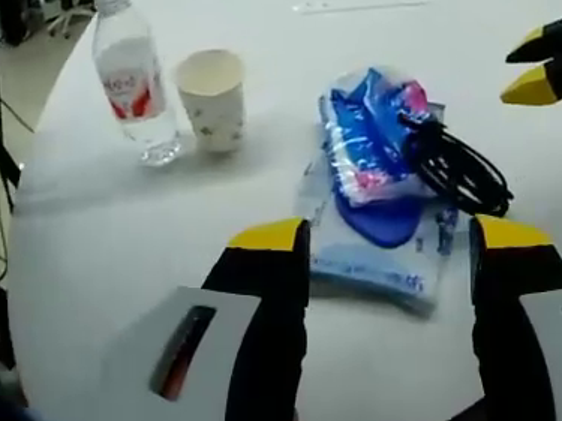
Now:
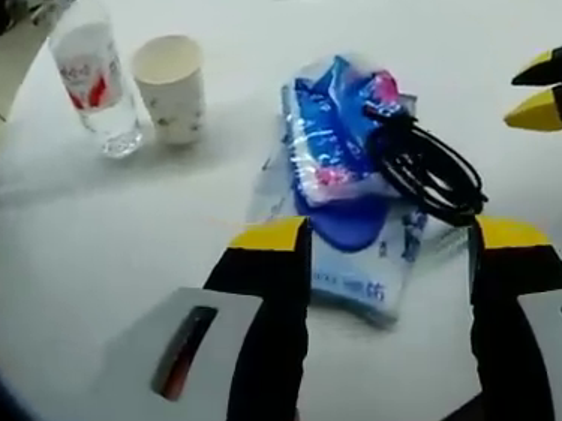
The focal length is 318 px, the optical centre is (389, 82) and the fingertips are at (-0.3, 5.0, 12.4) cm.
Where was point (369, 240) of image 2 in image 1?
[406, 237]
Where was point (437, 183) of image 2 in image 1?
[469, 183]
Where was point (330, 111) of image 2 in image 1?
[365, 119]
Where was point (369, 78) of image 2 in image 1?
[400, 89]
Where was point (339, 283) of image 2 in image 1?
[381, 276]
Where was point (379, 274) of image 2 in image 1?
[417, 268]
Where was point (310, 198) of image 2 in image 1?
[352, 199]
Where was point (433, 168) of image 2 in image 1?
[464, 170]
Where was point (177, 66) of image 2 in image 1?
[221, 79]
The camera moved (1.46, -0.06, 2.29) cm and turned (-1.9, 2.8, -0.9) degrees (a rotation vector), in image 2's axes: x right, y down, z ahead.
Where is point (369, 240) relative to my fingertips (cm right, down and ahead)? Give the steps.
In image 1: (406, 237)
Lens distortion: too large to triangulate
Depth by eye ≈ 20.7 cm
Right of the camera ≈ -1.4 cm
Down from the camera ≈ 11.3 cm
Offset = (right, down, depth) - fingertips = (-1.4, 11.3, 20.7) - (-0.3, 5.0, 12.4) = (-1.1, 6.3, 8.3) cm
If I closed now, would that point be between the fingertips? no
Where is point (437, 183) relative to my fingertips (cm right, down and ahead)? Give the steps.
In image 1: (469, 183)
Lens distortion: too large to triangulate
Depth by eye ≈ 22.0 cm
Right of the camera ≈ 3.5 cm
Down from the camera ≈ 7.4 cm
Offset = (right, down, depth) - fingertips = (3.5, 7.4, 22.0) - (-0.3, 5.0, 12.4) = (3.8, 2.4, 9.6) cm
If I closed now, would that point be between the fingertips? no
